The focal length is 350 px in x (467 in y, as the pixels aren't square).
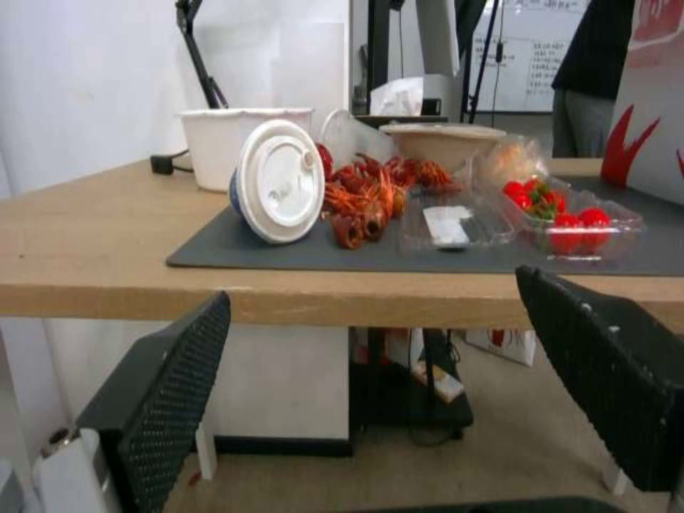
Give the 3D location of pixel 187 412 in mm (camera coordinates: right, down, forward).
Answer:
(-42, 29, 91)

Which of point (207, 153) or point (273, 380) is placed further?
point (273, 380)

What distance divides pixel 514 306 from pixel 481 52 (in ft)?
8.618

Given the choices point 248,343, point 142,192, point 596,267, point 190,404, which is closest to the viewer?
point 190,404

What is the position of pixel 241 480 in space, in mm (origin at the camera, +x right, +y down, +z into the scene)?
(-312, 487, 1041)

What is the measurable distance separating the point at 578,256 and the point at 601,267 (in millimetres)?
17

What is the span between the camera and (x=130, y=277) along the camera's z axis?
0.888 feet

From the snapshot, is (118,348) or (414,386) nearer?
(118,348)

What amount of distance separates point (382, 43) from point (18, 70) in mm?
926

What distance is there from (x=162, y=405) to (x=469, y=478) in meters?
1.162

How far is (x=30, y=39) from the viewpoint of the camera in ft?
2.671

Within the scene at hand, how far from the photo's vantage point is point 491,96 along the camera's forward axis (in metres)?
2.537

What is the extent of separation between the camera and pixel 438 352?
1.426 meters

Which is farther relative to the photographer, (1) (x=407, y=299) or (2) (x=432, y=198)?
(2) (x=432, y=198)

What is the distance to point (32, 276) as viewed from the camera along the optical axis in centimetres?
27.1

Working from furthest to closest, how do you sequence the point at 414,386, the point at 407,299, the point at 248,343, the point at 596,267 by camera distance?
1. the point at 414,386
2. the point at 248,343
3. the point at 596,267
4. the point at 407,299

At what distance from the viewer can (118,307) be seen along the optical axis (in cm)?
26.2

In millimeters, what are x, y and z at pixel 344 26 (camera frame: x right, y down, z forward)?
(-3, -390, 758)

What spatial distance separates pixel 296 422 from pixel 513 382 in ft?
2.969

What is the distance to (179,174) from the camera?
25.59 inches

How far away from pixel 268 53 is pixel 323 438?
84.7cm

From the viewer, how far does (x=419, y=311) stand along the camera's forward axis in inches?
10.02

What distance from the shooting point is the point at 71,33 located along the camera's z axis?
2.655 feet
